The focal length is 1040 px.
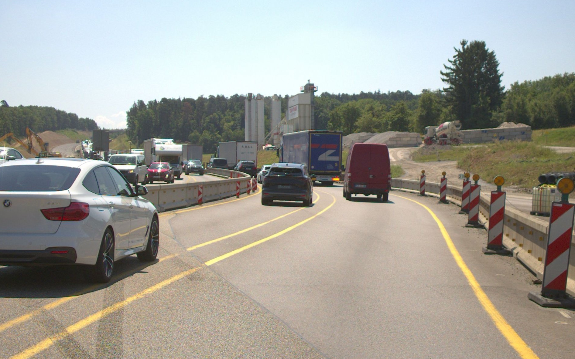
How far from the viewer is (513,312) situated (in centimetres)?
1135

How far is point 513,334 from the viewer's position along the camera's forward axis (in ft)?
32.1

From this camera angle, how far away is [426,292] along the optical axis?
12.9 metres

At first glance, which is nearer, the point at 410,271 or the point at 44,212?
the point at 44,212

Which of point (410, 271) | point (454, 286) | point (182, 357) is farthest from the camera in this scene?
point (410, 271)

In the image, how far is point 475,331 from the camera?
385 inches

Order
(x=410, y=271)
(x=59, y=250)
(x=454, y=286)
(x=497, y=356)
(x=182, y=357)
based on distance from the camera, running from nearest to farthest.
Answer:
1. (x=182, y=357)
2. (x=497, y=356)
3. (x=59, y=250)
4. (x=454, y=286)
5. (x=410, y=271)

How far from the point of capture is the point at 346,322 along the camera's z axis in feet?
32.9

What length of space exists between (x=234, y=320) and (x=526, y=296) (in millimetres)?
4399

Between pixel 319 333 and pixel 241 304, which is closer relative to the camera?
pixel 319 333

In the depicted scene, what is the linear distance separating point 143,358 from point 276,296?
3.93 metres

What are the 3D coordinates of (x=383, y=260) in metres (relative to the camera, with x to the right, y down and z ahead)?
(1.58, 1.32, 17.08)

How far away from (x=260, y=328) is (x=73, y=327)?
1.68 metres

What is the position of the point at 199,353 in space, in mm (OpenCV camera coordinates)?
(-705, 1374, 8295)

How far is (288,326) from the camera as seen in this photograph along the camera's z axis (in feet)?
31.4

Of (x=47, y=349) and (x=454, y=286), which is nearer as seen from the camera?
(x=47, y=349)

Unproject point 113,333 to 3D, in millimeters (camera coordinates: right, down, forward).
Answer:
(-1521, 1334, 9100)

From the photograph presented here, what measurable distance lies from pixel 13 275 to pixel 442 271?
6.84 m

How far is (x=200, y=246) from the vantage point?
18061 mm

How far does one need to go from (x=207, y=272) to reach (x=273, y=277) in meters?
1.01

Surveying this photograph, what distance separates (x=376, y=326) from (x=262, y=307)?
1.53m

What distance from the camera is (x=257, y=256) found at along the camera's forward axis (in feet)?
54.1

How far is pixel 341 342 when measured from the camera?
884cm
